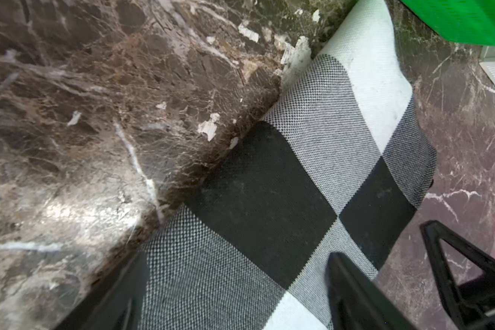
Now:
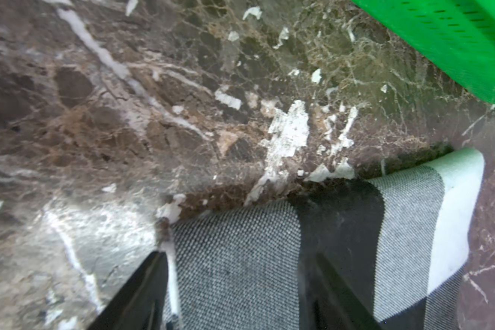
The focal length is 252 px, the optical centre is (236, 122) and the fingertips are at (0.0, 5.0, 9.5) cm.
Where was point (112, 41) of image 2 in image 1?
out of view
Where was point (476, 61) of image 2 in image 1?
out of view
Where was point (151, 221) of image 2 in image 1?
[194, 136]
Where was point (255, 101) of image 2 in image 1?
[270, 35]
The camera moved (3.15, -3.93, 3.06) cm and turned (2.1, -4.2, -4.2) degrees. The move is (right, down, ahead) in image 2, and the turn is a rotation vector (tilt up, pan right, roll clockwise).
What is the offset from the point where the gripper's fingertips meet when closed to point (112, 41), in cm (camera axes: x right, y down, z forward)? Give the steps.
Match in image 1: out of view, so can't triangulate
Depth ≈ 12.4 cm
Right of the camera ≈ -6.1 cm
Down from the camera ≈ -3.7 cm
Offset = (right, down, depth) - fingertips = (-6.1, -3.7, 12.4) - (0.0, 5.0, 9.5) = (-6.1, -8.7, 2.9) cm
If I closed now, would that point be between the fingertips? no
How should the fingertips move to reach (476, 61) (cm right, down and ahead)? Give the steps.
Match in image 1: out of view, so can't triangulate
Depth ≈ 17.0 cm
Right of the camera ≈ 16.3 cm
Down from the camera ≈ -3.8 cm
Offset = (right, down, depth) - fingertips = (16.3, -3.8, 17.0) - (0.0, 5.0, 9.5) = (16.3, -8.8, 7.5) cm
If I closed now, would that point be between the fingertips? no
